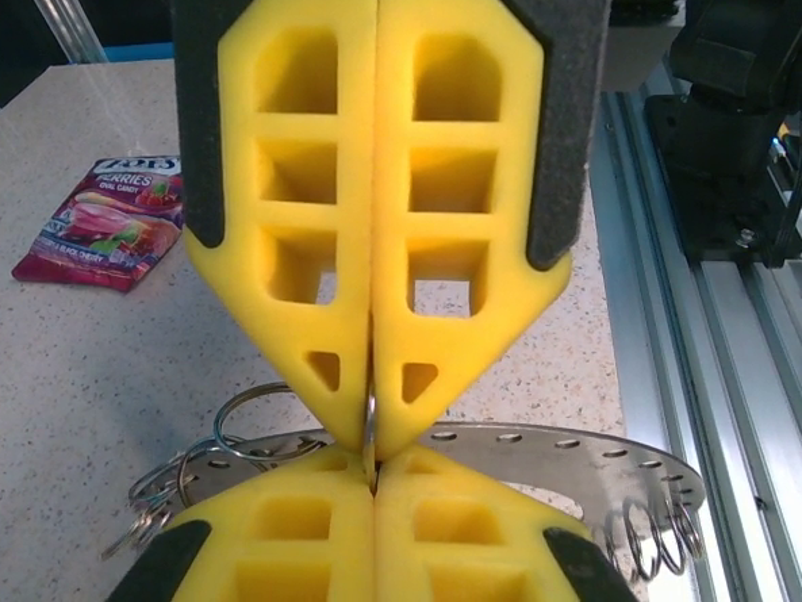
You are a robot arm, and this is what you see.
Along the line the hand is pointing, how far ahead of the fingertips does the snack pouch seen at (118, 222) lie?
Roughly 0.338 meters.
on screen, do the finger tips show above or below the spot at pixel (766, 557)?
The finger tips appear above the spot at pixel (766, 557) in the picture.
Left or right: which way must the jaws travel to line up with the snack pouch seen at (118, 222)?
Easy: left.
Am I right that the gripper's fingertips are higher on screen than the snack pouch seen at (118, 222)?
No.
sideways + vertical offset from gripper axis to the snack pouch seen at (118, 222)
Move 0.216 meters to the left and 0.085 meters down.
